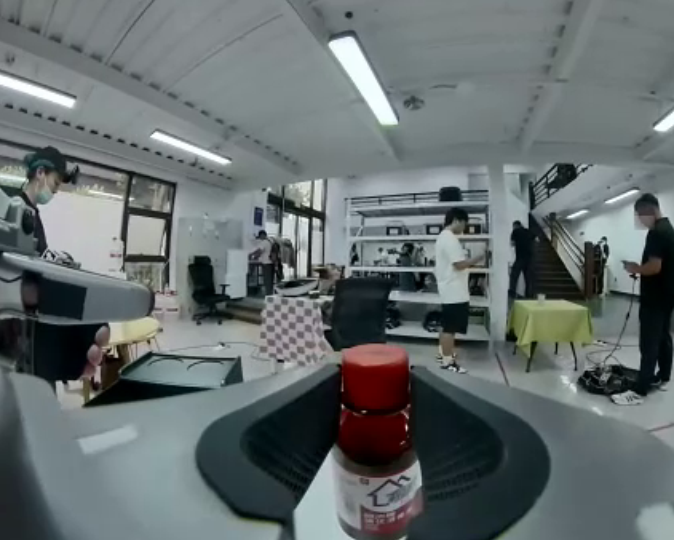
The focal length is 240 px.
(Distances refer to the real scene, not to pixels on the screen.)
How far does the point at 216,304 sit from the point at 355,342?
377.3 cm

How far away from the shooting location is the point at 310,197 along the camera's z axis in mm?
5876

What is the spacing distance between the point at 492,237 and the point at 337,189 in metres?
4.06

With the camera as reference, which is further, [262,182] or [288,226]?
[288,226]

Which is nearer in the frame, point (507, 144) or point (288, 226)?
point (507, 144)

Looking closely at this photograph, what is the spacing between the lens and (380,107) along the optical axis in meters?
1.97

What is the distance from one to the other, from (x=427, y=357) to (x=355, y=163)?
3325mm

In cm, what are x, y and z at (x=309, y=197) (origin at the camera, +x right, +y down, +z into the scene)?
(-71.8, -178.9, 586.8)

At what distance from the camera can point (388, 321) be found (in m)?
3.44

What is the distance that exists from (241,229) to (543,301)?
18.634 ft

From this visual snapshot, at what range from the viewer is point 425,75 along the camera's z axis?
6.038 ft

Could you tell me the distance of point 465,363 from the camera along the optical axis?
7.727 ft

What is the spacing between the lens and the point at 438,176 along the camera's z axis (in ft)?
17.15

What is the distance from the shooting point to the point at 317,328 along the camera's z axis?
2.00 meters

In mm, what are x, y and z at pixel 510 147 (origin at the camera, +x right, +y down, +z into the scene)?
(2556, -1844, 2786)

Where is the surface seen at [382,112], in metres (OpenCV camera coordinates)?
(0.403, -1.531, 2.047)

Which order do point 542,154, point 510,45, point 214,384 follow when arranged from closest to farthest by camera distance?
point 214,384 → point 510,45 → point 542,154

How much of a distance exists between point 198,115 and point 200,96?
355mm

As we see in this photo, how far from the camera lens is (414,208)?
3.07 meters

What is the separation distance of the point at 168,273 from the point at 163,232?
2.692 ft

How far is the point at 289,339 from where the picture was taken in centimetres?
218.1

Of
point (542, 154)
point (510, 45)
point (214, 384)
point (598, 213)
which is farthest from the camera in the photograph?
point (598, 213)

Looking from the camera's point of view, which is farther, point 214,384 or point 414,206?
point 414,206
